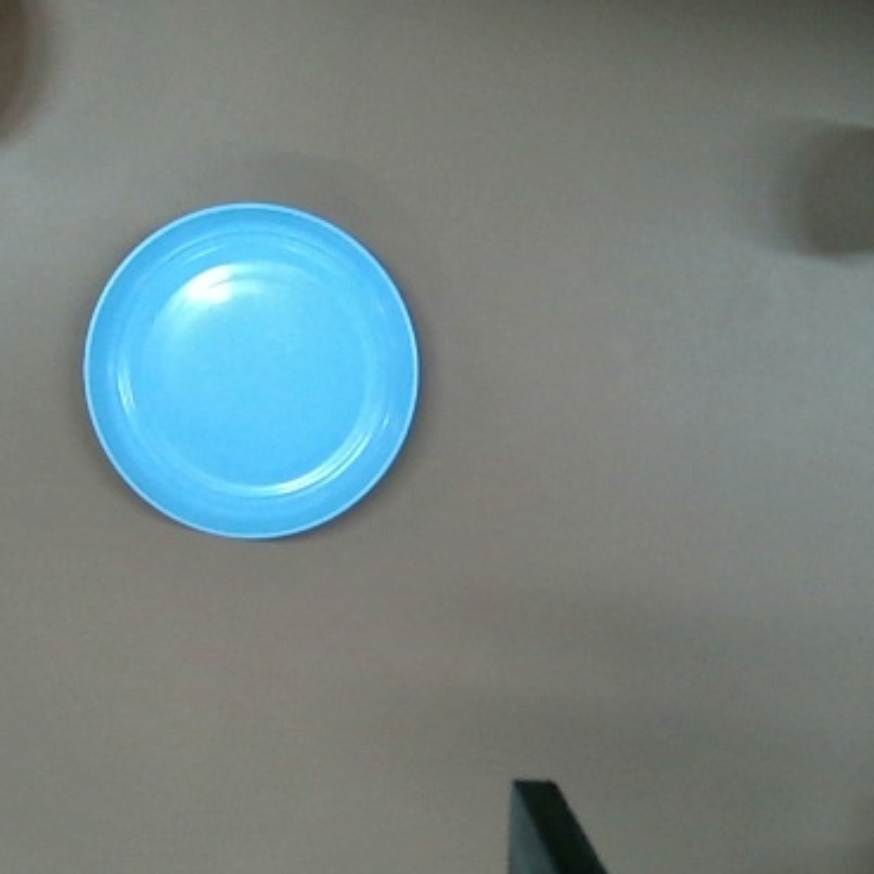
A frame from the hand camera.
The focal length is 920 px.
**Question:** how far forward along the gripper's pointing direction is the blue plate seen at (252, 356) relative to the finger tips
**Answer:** 0.41 meters

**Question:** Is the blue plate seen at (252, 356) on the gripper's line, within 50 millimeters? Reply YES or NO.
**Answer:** NO

